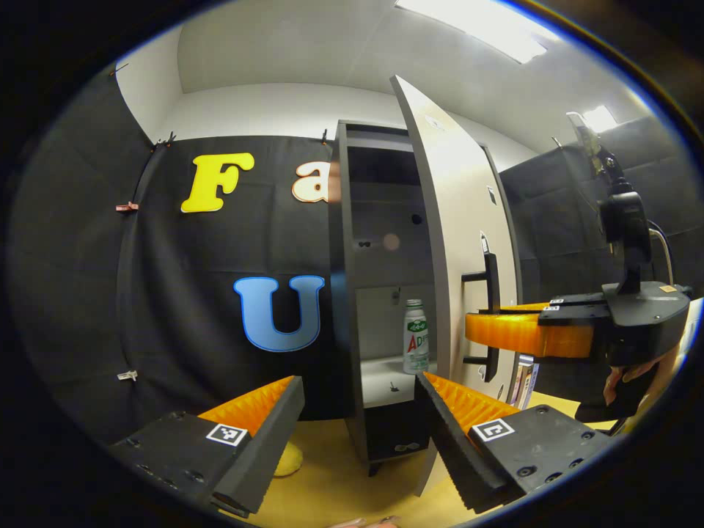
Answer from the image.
* **pixel (x=267, y=266) z distance from camera:** 77.0 cm
* **the tall grey cabinet seen at (x=344, y=293) z distance from camera:** 37.8 cm
* **pixel (x=424, y=382) z distance from camera:** 12.8 cm
* **the small white bottle seen at (x=415, y=338) z distance from camera:** 49.3 cm
* **pixel (x=503, y=134) z distance from camera:** 195.7 cm
* **pixel (x=257, y=280) z distance from camera:** 75.0 cm
